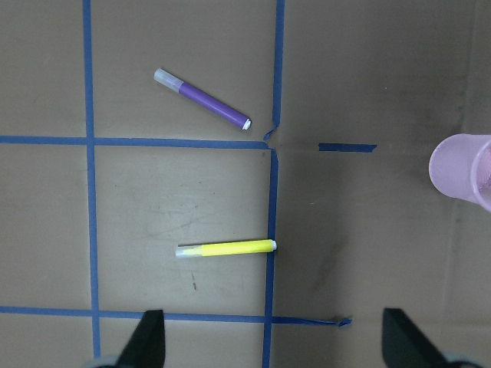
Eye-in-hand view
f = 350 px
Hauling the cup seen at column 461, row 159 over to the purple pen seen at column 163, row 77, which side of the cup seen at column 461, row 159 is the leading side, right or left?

left

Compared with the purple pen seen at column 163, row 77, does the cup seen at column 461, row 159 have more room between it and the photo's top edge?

yes

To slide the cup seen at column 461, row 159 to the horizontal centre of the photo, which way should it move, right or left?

left

